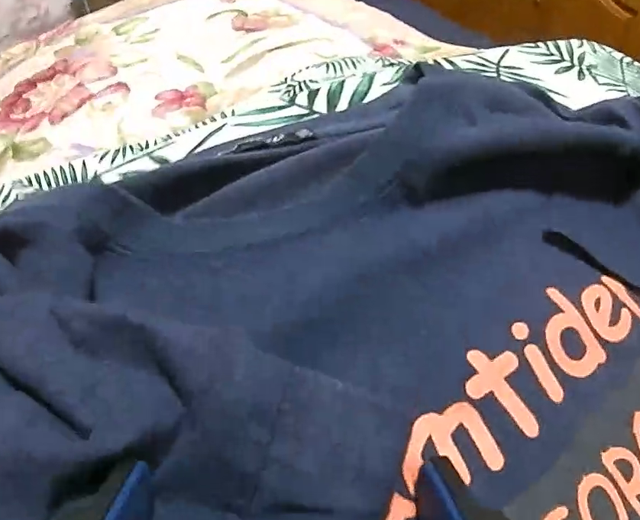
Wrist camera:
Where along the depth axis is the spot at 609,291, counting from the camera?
Close to 158 millimeters.
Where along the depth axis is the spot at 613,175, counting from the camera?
Close to 185 millimeters.
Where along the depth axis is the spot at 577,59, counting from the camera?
Close to 310 millimeters.
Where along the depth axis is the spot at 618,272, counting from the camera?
Close to 163 millimeters.
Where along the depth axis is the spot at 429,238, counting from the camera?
Close to 165 millimeters.
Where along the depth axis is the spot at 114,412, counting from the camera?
Close to 108 millimeters.
